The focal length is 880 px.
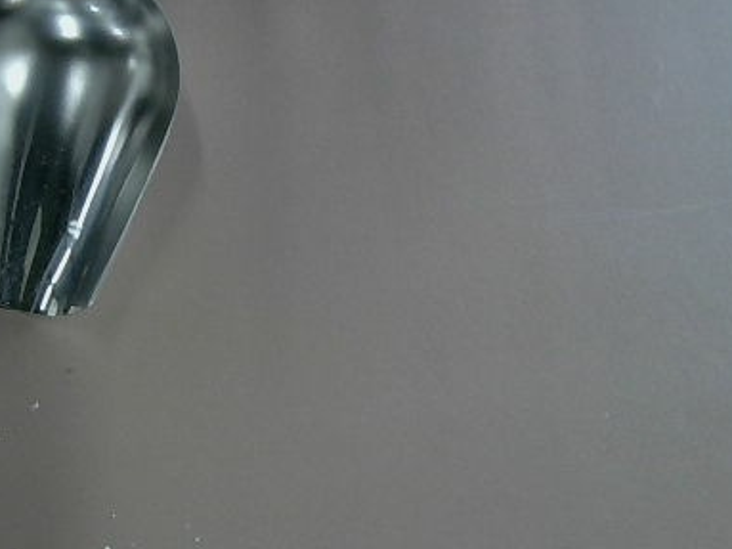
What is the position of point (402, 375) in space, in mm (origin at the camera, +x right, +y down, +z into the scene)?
(15, 44, 388)

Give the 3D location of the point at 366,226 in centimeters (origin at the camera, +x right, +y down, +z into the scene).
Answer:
(0.0, -2.1, 38.7)

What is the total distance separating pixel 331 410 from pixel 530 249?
4.40 inches

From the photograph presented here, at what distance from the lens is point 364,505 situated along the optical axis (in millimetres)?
385

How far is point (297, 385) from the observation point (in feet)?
1.25

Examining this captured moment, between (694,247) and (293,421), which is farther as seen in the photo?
(694,247)

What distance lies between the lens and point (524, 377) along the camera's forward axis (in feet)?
1.30

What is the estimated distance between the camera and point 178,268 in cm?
37.6

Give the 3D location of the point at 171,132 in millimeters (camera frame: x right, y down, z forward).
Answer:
(-85, -62, 378)

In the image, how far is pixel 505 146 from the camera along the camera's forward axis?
15.61 inches

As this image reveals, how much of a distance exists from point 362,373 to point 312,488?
0.05 m

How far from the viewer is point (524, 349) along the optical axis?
0.40 m

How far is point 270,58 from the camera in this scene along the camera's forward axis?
38.3cm

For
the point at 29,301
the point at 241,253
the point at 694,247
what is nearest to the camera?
the point at 29,301

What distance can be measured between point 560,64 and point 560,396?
146mm

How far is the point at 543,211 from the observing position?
1.306ft

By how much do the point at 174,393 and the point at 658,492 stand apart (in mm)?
215

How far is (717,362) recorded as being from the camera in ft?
1.34

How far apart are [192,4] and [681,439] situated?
11.26 inches

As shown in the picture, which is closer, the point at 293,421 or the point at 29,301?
the point at 29,301

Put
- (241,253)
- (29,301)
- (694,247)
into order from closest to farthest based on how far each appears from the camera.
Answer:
(29,301)
(241,253)
(694,247)

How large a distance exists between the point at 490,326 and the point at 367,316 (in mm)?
54
